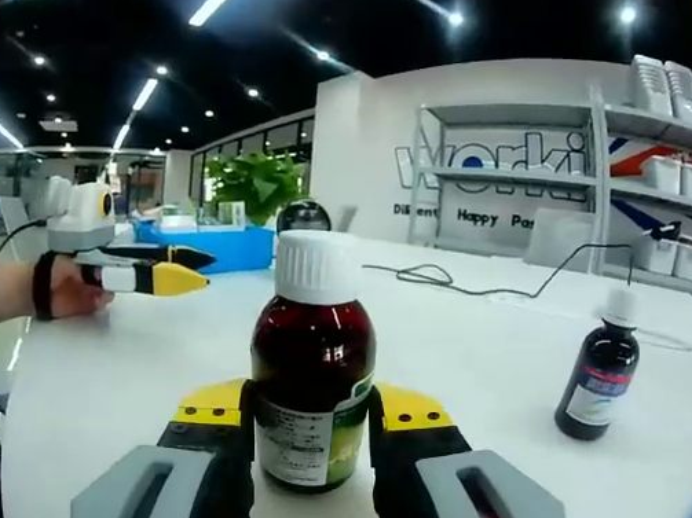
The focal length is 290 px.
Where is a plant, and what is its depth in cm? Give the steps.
Position in the image: (259, 180)
Edges: (214, 191), (298, 186)
Apparent span = sqrt((298 - 214)^2 + (191 - 186)^2) = 84 px
True span: about 24.8 cm
Distance = focal length * true span / apparent span = 290 * 24.8 / 84 = 85.6 cm
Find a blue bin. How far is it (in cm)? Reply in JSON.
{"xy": [246, 249], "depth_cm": 53.9}
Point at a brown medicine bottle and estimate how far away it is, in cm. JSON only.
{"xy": [314, 345], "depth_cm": 8.5}
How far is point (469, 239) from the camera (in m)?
2.40
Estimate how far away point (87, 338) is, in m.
0.19
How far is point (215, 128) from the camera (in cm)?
534.9
